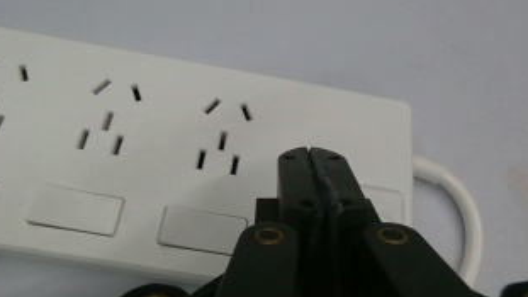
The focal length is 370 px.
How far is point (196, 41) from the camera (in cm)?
18.6
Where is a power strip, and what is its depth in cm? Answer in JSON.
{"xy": [104, 148], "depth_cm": 13.5}
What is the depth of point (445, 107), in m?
0.189
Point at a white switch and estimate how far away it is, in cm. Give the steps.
Position in the image: (65, 207)
Endpoints: (31, 202), (118, 218)
Apparent span = sqrt((118 - 31)^2 + (218 - 202)^2) = 88 px
Physical span ≈ 3.0 cm
Depth = focal length * physical span / apparent span = 370 * 3.0 / 88 = 12.6 cm
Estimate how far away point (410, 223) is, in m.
0.138
